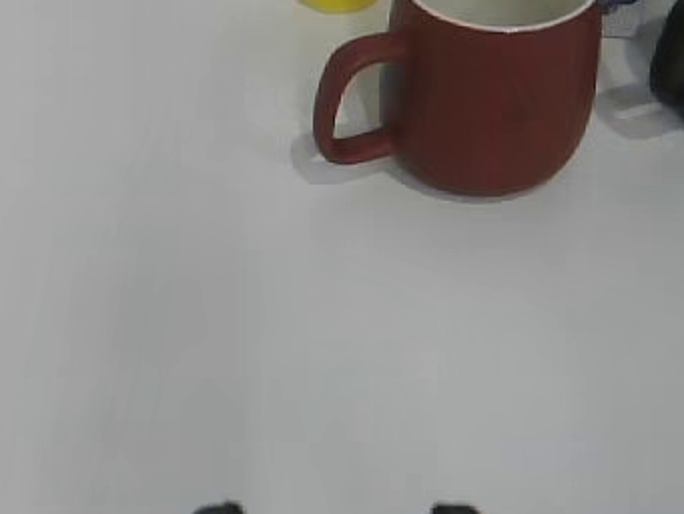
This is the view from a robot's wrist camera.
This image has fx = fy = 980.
In this image, the depth of the point at (207, 356) is roughly 363 mm.
The depth of the point at (213, 169) minus the depth of the point at (600, 446) comes out to 104 mm.
The point at (3, 470) lies at roughly 328 mm from the camera.
